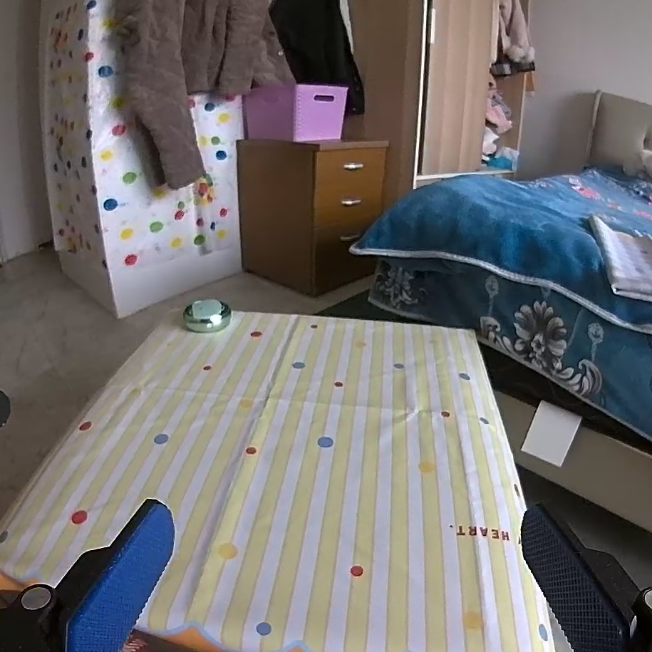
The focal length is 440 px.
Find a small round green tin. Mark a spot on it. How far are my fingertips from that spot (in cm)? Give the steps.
Where the fingertips would meet: pixel (350, 506), depth ≈ 12.9 cm
Small round green tin: pixel (207, 316), depth ≈ 56.5 cm
Ahead = object depth − fingertip depth = 56.5 − 12.9 = 43.6 cm
Right of the fingertips ≈ -18.7 cm
Down from the fingertips ≈ -12.9 cm
Straight-line distance = √(ahead² + right² + down²) = √(43.6² + (-18.7)² + (-12.9)²) = 49.2 cm
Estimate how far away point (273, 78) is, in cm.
134.1
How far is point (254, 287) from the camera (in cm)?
170.0
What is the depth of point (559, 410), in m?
0.662
